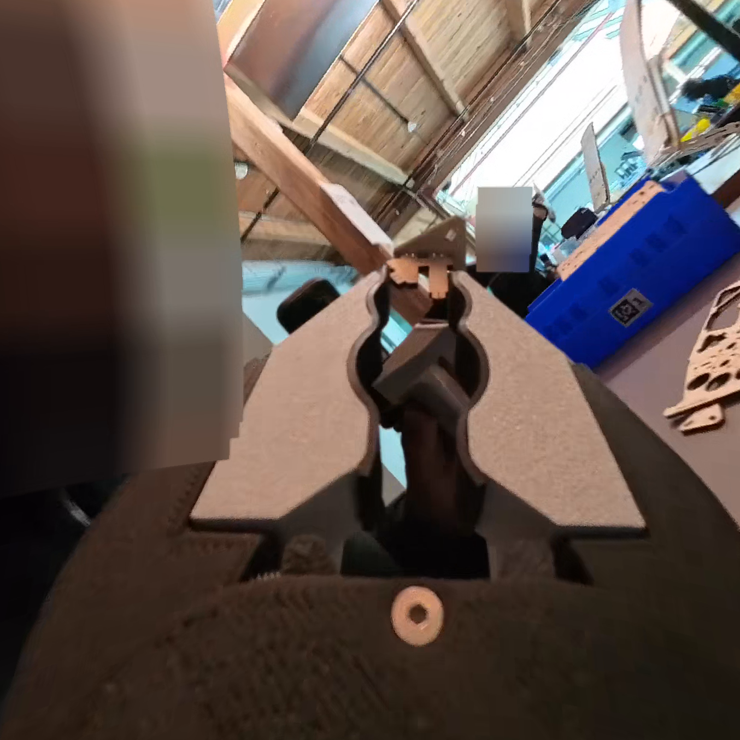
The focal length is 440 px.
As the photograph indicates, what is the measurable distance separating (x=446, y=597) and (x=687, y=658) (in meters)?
0.026

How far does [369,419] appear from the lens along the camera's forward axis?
83 millimetres

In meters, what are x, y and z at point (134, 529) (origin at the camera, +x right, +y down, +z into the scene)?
(-0.032, 0.021, 0.070)

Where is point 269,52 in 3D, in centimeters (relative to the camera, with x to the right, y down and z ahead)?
(-54.4, -176.4, 228.5)

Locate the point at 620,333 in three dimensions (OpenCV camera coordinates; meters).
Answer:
(0.299, -0.045, 0.488)

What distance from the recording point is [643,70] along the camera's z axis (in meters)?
0.960

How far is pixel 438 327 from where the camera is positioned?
0.566 ft

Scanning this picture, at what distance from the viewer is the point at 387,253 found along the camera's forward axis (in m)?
2.066

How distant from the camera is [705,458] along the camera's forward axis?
0.221m

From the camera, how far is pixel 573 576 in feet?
0.215

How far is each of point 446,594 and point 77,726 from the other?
0.038m

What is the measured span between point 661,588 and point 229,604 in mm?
53

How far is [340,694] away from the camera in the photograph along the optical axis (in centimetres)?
5.0

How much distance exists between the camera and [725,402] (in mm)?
241

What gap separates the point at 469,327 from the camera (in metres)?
0.103

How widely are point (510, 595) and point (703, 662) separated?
0.020m

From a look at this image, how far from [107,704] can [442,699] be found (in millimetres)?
33
